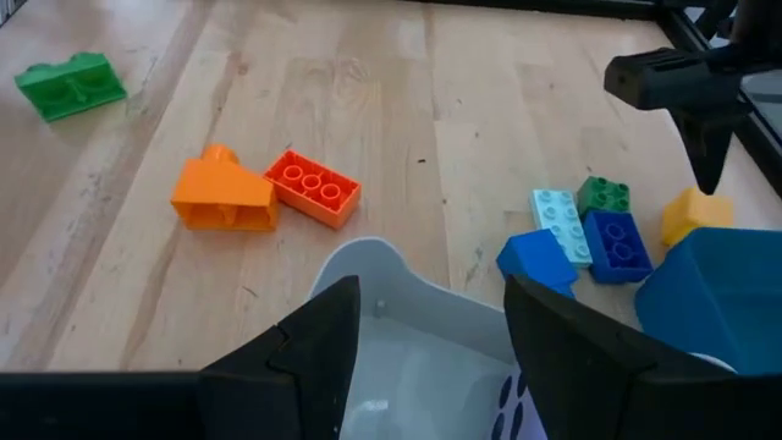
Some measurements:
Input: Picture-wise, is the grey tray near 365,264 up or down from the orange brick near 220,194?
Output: Down
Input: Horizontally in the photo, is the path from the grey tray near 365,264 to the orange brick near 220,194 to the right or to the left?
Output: Left
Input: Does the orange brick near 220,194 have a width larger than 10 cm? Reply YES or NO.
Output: NO
